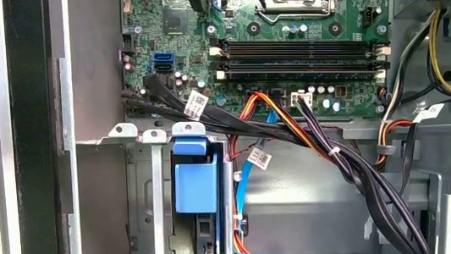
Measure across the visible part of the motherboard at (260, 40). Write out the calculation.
Real span ≈ 24.1 cm
Edge pixels: (123, 40), (387, 40)
Span in pixels = 387 - 123 = 264 px
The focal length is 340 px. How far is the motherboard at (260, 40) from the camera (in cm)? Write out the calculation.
Depth = focal length · real span / span in pixels = 340 · 24.1 / 264 = 31.0 cm
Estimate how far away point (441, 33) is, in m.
0.318
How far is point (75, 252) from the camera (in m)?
0.169
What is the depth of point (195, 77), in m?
0.308
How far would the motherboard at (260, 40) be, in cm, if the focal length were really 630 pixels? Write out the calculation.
Depth = focal length · real span / span in pixels = 630 · 24.1 / 264 = 57.5 cm
